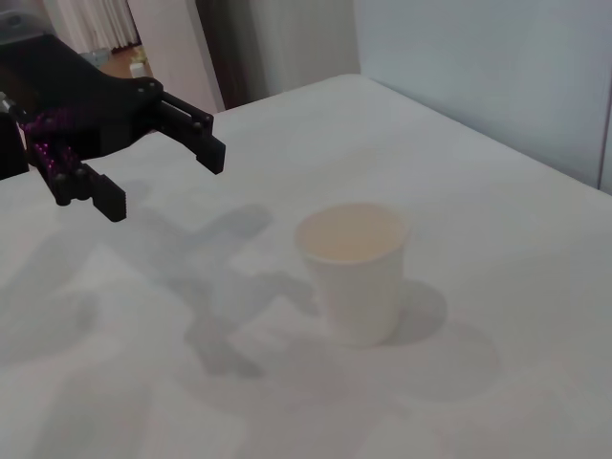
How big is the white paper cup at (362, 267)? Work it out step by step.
Real span ~ 9.7 cm
Edge pixels: (341, 206), (386, 338)
Apparent span = sqrt((386 - 341)**2 + (338 - 206)**2) = 139 px
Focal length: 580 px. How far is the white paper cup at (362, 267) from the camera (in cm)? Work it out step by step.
Distance from the camera = focal length * real span / apparent span = 580 * 9.7 / 139 = 40.5 cm
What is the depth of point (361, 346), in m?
0.401
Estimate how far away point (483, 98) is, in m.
0.623
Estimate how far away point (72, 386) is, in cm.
40.8
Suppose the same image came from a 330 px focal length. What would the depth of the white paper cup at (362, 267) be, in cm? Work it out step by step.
Distance from the camera = focal length * real span / apparent span = 330 * 9.7 / 139 = 23.0 cm
